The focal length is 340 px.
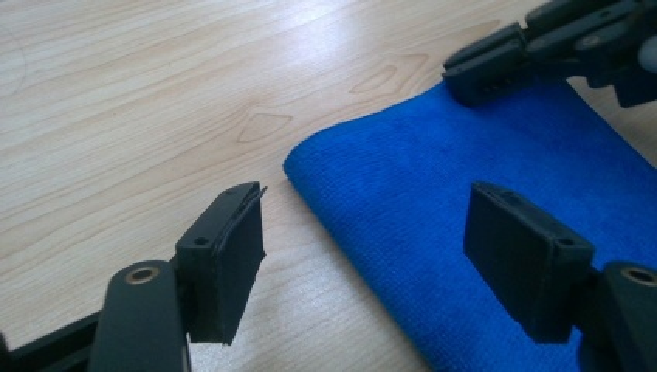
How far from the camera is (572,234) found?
0.226 feet

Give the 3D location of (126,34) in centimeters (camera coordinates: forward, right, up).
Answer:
(19.9, -12.1, 9.0)

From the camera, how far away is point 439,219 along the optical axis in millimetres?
144

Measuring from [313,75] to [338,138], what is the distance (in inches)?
2.61

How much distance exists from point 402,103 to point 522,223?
112mm

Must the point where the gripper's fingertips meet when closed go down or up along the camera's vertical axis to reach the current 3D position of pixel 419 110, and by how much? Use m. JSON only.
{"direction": "up", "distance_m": 0.046}

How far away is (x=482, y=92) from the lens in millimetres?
169

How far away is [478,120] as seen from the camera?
17.2cm

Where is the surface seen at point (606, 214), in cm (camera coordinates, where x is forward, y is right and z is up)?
(15.3, 12.7, -1.3)

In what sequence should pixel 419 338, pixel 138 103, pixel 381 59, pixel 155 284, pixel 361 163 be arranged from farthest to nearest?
pixel 381 59 → pixel 138 103 → pixel 361 163 → pixel 419 338 → pixel 155 284

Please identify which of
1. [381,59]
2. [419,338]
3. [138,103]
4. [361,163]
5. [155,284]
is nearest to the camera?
[155,284]

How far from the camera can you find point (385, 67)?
0.20 metres

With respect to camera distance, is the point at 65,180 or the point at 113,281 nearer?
the point at 113,281

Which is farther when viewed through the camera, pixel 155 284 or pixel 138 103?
pixel 138 103

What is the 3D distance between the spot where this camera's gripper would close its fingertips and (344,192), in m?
0.02

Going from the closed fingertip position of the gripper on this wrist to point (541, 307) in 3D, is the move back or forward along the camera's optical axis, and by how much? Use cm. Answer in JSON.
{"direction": "back", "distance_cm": 4.5}

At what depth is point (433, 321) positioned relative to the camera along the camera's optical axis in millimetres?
122

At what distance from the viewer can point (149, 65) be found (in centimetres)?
18.9

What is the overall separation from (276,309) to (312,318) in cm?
1.4

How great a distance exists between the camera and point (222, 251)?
0.225ft

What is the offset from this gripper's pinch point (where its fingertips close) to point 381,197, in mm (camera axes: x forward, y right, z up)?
(27, 12, 3)

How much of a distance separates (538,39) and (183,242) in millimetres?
167

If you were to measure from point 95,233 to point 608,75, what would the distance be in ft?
0.73

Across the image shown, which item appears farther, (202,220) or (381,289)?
(381,289)

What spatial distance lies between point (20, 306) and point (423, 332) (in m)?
0.15

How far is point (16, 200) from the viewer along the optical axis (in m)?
0.14

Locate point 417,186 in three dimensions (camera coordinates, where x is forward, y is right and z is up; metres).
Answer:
(0.149, 0.039, 0.000)
